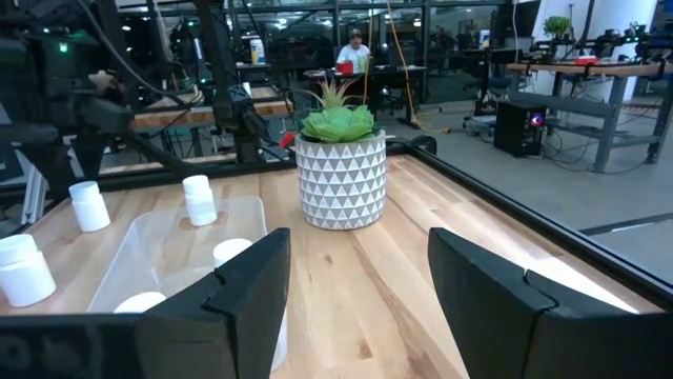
Should you shift left or right to be lined up with the bottle cap at x=17, y=245? -> left
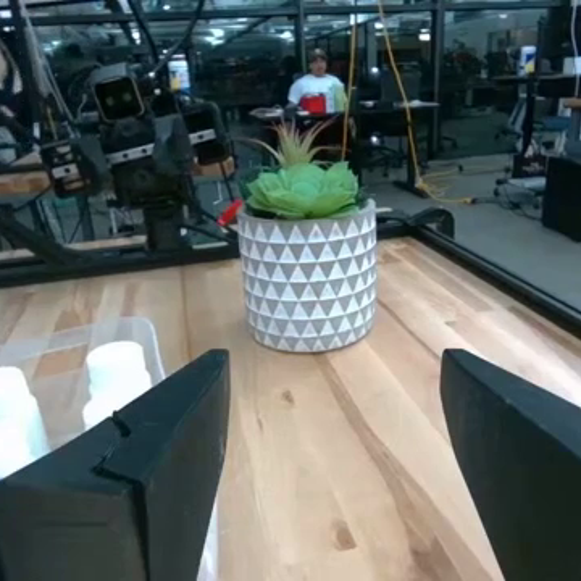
Should you shift left or right to be lined up with the bottle at x=0, y=404? -> left
